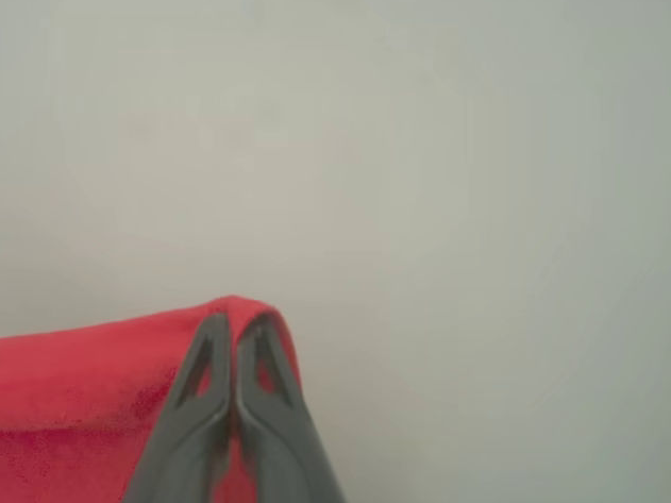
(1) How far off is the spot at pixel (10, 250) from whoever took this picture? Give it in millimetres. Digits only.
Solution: 351
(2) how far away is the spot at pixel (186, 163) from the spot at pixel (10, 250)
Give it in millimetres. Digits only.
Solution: 152
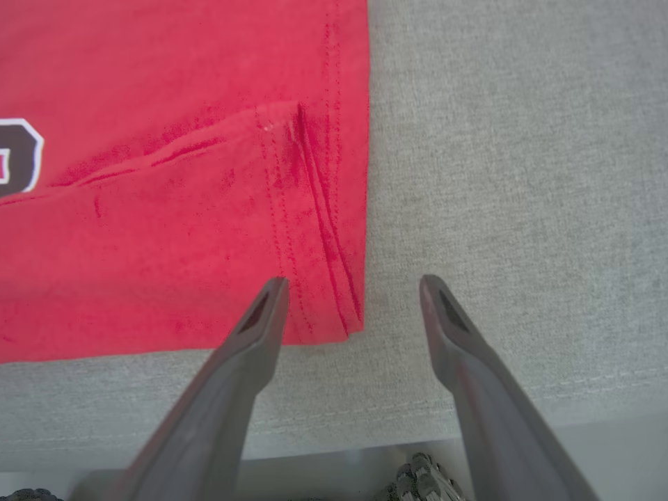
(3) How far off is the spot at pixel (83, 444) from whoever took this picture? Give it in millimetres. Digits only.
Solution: 152
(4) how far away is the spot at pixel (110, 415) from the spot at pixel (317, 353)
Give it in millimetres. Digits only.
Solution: 97
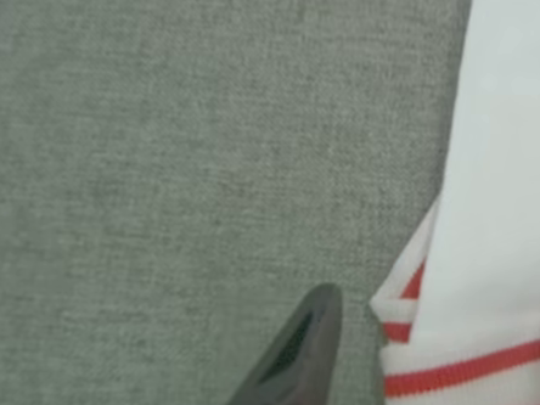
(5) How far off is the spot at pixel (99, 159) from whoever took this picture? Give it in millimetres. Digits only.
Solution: 137
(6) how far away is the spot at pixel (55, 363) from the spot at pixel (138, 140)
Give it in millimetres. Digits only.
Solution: 47
